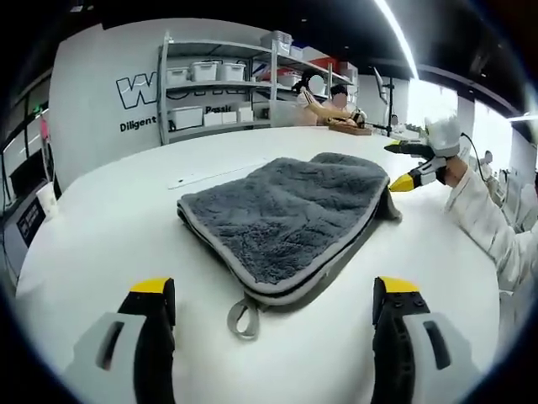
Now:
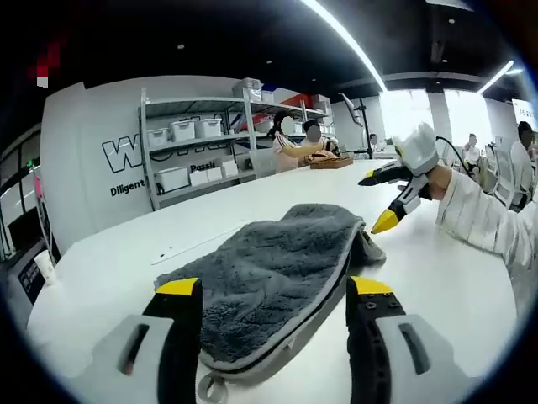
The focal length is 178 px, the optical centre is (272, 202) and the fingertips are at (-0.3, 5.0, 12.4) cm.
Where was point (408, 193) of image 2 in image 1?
[427, 167]
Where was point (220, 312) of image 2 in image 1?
[262, 230]
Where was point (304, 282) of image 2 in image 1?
[340, 214]
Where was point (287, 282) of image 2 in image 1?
[325, 211]
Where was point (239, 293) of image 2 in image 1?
[276, 216]
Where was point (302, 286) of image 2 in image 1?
[340, 217]
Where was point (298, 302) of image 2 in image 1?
[338, 230]
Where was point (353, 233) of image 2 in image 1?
[384, 183]
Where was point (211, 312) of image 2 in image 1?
[253, 228]
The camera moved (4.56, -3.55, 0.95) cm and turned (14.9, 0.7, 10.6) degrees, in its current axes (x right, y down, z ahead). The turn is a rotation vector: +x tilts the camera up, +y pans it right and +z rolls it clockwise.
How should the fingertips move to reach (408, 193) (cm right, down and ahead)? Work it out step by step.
Match in image 1: (427, 167)
Lens distortion: too large to triangulate
Estimated depth ≈ 22.9 cm
Right of the camera ≈ 22.4 cm
Down from the camera ≈ -1.5 cm
Offset = (right, down, depth) - fingertips = (22.4, -1.5, 22.9) - (-0.3, 5.0, 12.4) = (22.7, -6.5, 10.5) cm
Would closing now pinch that exact spot? no
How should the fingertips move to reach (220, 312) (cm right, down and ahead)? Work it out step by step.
Match in image 1: (262, 230)
Lens distortion: too large to triangulate
Estimated depth ≈ 13.6 cm
Right of the camera ≈ -4.8 cm
Down from the camera ≈ 10.1 cm
Offset = (right, down, depth) - fingertips = (-4.8, 10.1, 13.6) - (-0.3, 5.0, 12.4) = (-4.5, 5.1, 1.2) cm
Would closing now pinch that exact spot? no
